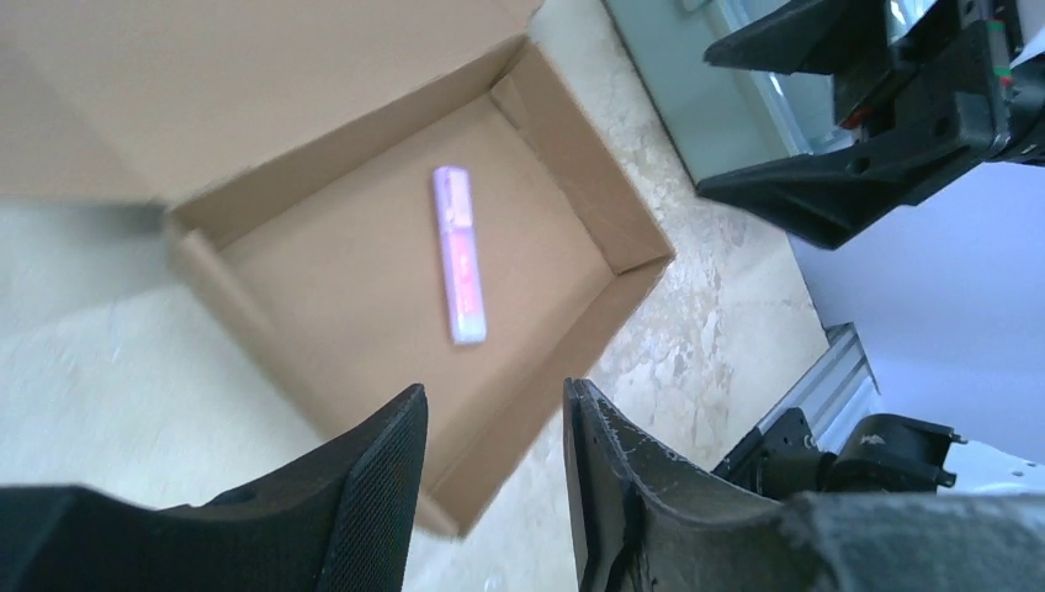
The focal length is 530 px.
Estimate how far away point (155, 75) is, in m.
0.233
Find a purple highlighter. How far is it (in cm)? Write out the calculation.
Pixel: (451, 175)
Edges: (449, 167), (470, 343)
Span in the image = sqrt((470 - 449)**2 + (343 - 167)**2) = 177 px
Actual span ~ 11.6 cm
Depth = focal length * actual span / span in the image = 530 * 11.6 / 177 = 34.7 cm
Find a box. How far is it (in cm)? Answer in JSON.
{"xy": [263, 114], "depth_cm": 24.8}
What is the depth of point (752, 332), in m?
0.552
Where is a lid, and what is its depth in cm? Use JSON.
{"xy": [164, 93], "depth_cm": 23.2}
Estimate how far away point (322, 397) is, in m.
0.236
